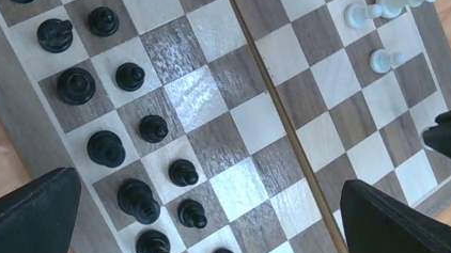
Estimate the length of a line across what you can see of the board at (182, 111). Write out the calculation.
Physical size ≈ 12.9 cm
Opposite edges: (55, 166), (261, 78)
Apparent size = √((261 − 55)² + (166 − 78)²) = 224 px
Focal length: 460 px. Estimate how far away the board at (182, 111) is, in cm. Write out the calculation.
Distance = focal length × physical size / apparent size = 460 × 12.9 / 224 = 26.5 cm
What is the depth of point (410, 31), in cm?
32.0
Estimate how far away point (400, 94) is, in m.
0.318
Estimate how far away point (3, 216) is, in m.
0.101
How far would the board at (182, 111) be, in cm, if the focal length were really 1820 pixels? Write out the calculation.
Distance = focal length × physical size / apparent size = 1820 × 12.9 / 224 = 104.8 cm
